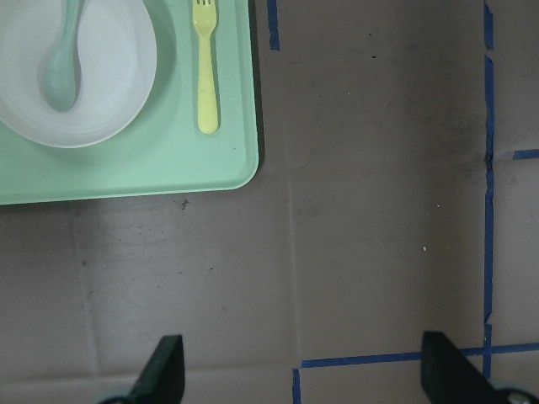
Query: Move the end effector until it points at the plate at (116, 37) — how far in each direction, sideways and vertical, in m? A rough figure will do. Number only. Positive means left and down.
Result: (0.18, -0.21)
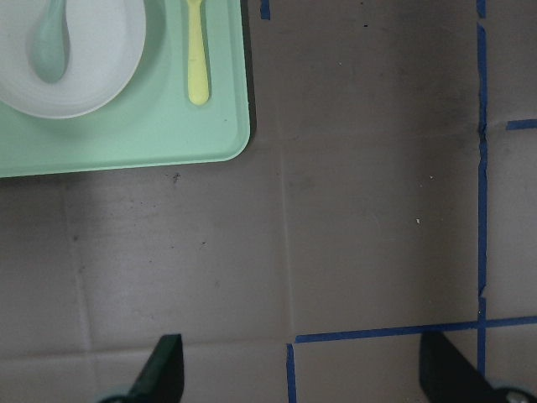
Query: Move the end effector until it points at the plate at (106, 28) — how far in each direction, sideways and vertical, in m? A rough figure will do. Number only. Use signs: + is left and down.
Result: (0.19, -0.22)
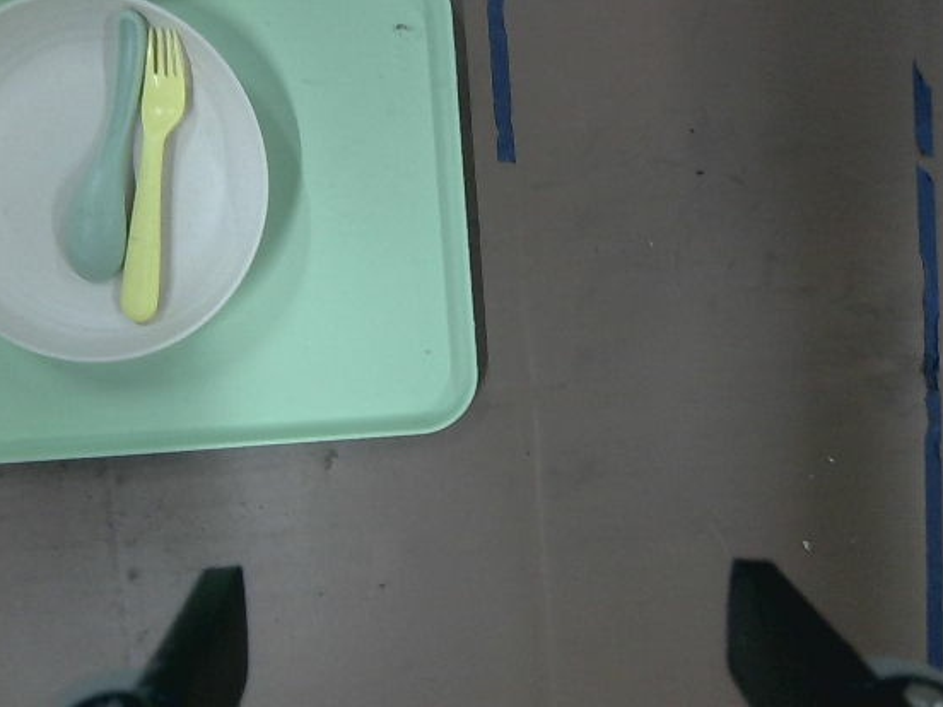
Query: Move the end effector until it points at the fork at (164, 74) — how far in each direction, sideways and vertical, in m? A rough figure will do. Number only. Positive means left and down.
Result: (0.16, -0.15)
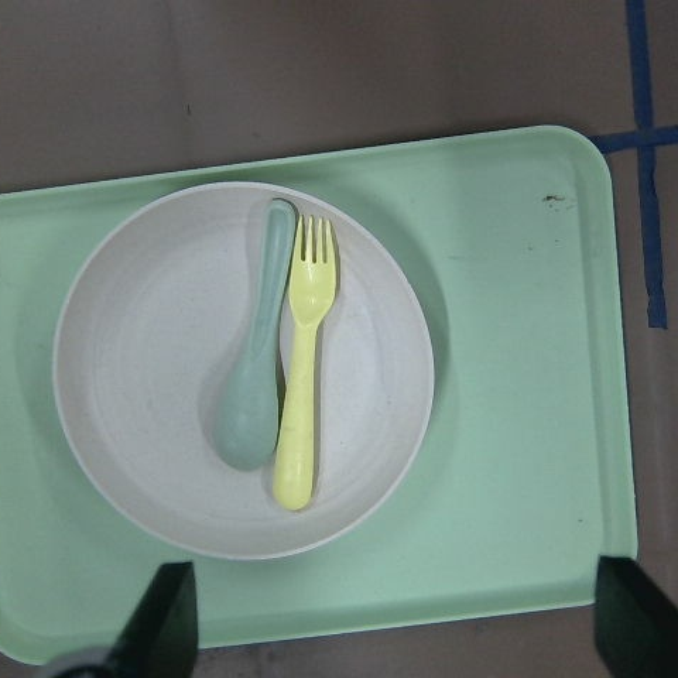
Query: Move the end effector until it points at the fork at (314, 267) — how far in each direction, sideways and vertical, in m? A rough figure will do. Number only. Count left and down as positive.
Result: (0.03, -0.08)
